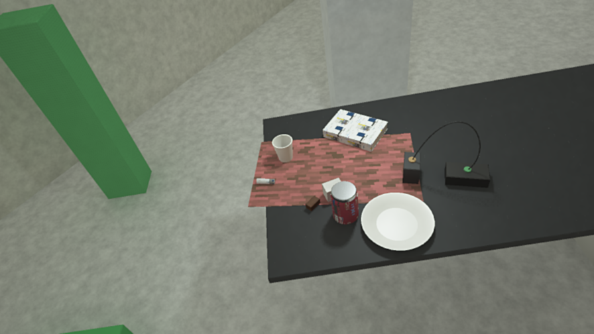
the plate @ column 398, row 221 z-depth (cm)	118
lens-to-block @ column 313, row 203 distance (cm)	126
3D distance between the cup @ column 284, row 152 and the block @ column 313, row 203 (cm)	24
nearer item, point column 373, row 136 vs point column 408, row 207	point column 408, row 207
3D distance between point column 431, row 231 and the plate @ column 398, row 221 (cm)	10
